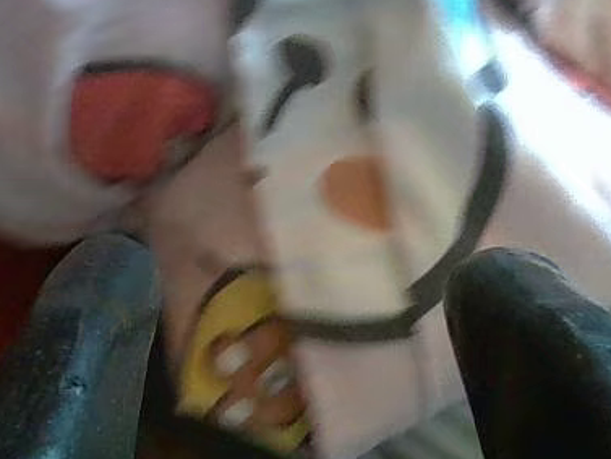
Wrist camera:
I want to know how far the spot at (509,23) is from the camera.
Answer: Roughly 25.3 cm.
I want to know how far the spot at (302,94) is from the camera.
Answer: Roughly 22.5 cm.
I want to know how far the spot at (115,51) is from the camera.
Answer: Roughly 20.7 cm.
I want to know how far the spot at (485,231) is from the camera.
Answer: Roughly 22.5 cm.
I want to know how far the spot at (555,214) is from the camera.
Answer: Roughly 22.8 cm.
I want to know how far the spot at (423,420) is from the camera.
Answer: Roughly 24.3 cm.
